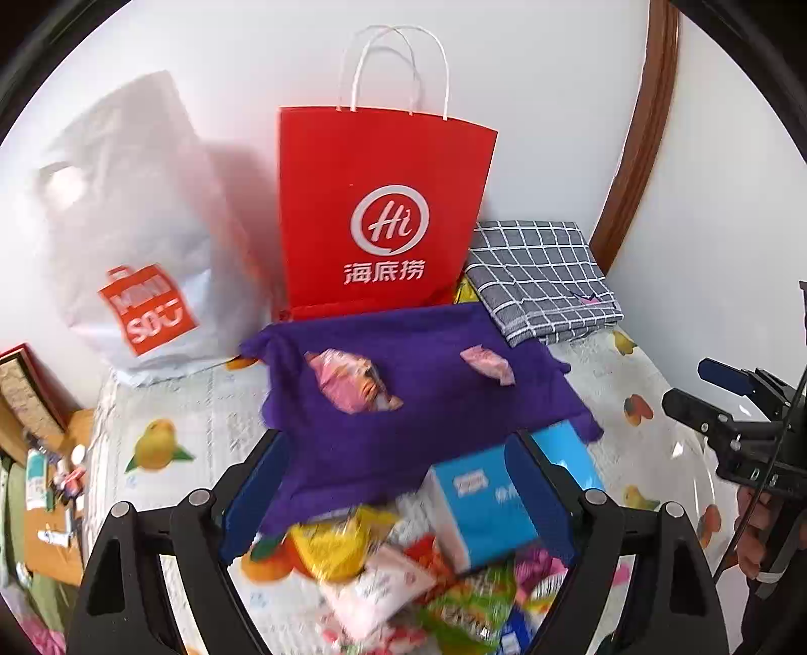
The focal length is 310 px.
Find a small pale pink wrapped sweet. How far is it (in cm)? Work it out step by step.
Position in the image: (486, 365)
Edges: (464, 350), (514, 378)
Apparent size = sqrt((514 - 464)^2 + (378 - 350)^2) = 57 px
True size: about 7.2 cm
Distance from the camera = focal length * true size / apparent size = 310 * 7.2 / 57 = 39.2 cm
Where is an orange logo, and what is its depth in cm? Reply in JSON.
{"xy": [150, 311], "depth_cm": 23.4}
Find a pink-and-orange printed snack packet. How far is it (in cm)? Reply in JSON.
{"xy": [352, 382], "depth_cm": 28.4}
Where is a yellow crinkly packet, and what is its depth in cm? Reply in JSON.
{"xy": [332, 549], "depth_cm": 18.4}
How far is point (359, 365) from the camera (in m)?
0.285
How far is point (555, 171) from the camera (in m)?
0.456
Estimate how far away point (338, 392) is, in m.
0.301
